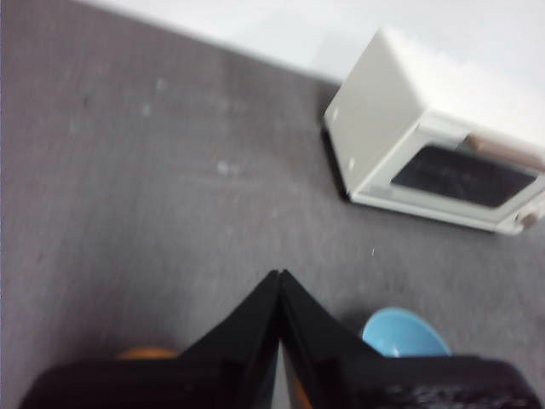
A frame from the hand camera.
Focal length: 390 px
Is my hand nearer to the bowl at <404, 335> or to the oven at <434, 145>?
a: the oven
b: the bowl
b
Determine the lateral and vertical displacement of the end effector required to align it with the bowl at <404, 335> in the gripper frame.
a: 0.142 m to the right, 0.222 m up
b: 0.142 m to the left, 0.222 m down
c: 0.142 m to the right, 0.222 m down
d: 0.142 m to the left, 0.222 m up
c
